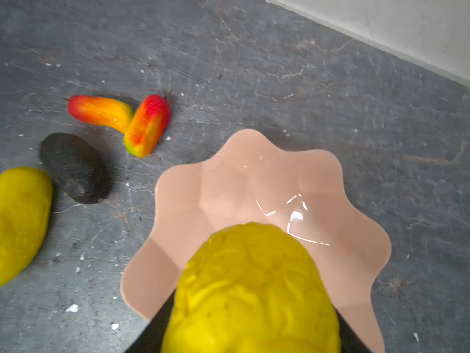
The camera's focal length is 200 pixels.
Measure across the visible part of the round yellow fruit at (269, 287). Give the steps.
Physical span ≈ 5.0 cm
Edges: (177, 287), (324, 287)
Apparent span = 324 - 177 = 147 px
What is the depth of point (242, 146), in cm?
22.0
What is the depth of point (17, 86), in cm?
28.4
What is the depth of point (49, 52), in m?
0.299
